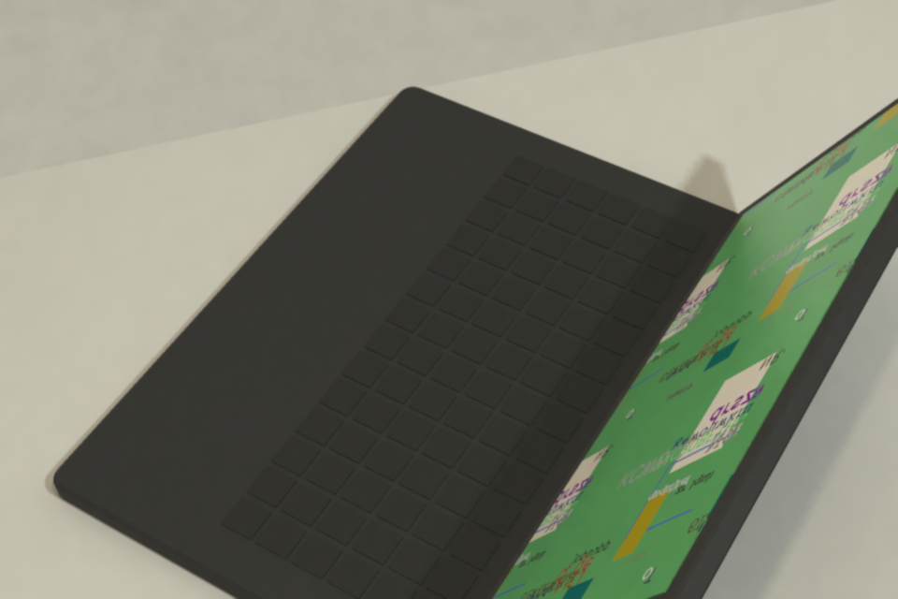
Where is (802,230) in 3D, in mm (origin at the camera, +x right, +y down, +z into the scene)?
(150, -29, 629)

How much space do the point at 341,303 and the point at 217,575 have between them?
157 mm

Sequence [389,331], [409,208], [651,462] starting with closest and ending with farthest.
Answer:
1. [651,462]
2. [389,331]
3. [409,208]

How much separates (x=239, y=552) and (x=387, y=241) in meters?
0.190

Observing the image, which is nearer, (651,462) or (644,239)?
(651,462)

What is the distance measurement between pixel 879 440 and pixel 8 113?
1.545 meters

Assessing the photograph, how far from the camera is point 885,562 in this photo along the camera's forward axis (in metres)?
0.645

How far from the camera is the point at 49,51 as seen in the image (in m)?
2.057

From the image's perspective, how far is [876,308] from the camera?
73.5 cm

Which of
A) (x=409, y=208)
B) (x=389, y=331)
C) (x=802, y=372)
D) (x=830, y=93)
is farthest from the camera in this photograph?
(x=830, y=93)

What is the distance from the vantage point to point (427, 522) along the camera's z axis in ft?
2.133

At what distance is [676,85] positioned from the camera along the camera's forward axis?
843mm

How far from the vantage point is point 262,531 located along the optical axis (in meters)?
0.651

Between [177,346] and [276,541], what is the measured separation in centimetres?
12.3

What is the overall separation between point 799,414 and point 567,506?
158 millimetres

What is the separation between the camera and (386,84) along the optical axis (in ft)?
6.525

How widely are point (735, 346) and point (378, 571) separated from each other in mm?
181

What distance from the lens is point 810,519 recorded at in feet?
2.163

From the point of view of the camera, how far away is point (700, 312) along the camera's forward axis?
26.61 inches

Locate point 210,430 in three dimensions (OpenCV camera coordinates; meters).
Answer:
(-0.110, 0.060, 0.687)

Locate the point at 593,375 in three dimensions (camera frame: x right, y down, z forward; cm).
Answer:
(6.8, 3.6, 69.8)

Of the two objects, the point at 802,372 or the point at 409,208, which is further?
the point at 409,208
